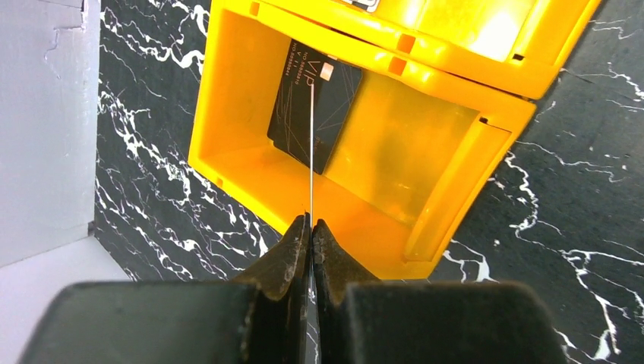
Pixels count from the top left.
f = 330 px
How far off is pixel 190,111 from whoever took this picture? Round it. 35 centimetres
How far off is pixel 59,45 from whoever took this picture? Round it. 41 centimetres
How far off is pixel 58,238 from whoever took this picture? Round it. 56 centimetres
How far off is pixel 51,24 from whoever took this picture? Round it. 39 centimetres
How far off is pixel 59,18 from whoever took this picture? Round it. 39 centimetres
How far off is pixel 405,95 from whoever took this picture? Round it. 22 centimetres
